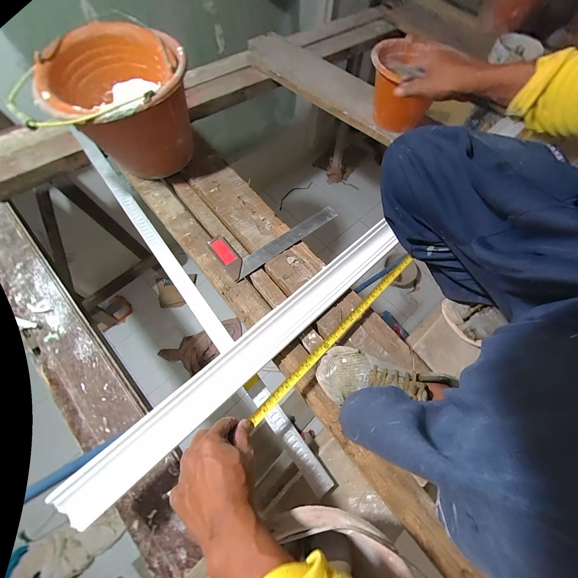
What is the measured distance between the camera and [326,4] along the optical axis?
4.009 ft

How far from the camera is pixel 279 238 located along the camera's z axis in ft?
1.911

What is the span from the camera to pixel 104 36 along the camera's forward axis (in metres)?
0.552

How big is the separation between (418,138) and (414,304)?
1.560m

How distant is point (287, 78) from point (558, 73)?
0.827 metres

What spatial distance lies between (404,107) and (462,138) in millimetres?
540

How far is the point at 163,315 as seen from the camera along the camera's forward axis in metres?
1.902

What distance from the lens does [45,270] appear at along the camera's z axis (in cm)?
63.3

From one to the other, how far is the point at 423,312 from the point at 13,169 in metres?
2.103

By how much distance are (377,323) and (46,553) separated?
74.16 inches

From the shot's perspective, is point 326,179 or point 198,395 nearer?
point 198,395

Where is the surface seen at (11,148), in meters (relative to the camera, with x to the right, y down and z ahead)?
(-0.840, -0.425, 0.756)

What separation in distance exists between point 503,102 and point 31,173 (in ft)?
3.638

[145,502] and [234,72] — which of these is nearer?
[145,502]

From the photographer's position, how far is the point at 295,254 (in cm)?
57.7

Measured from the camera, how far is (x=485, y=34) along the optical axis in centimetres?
105.0

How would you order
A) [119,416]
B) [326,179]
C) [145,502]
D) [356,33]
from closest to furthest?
[145,502]
[119,416]
[356,33]
[326,179]

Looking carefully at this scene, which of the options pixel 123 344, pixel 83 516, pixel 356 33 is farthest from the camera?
pixel 123 344

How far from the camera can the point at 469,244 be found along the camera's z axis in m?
0.344

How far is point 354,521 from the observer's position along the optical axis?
299mm

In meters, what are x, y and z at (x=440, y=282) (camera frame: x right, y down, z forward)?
(0.350, -0.015, 0.577)

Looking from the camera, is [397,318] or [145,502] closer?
[145,502]

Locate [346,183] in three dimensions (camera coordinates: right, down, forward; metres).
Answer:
(0.498, -0.914, 2.157)
